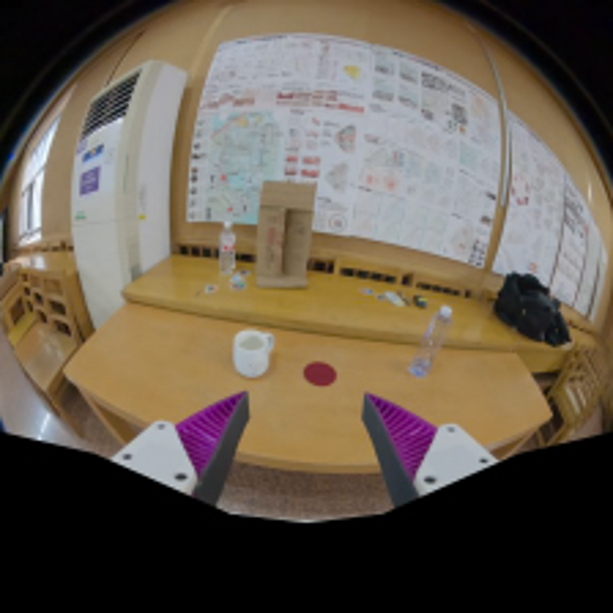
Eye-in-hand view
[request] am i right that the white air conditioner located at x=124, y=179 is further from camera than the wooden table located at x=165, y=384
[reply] yes
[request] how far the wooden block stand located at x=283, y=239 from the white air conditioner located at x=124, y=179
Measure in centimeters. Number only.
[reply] 75.2
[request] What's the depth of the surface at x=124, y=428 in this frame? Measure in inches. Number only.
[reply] 29.7
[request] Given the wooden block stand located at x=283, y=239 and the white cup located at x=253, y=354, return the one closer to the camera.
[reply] white cup
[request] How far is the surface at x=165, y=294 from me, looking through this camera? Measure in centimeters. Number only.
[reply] 78.6
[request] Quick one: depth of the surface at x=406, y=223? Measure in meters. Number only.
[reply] 1.046
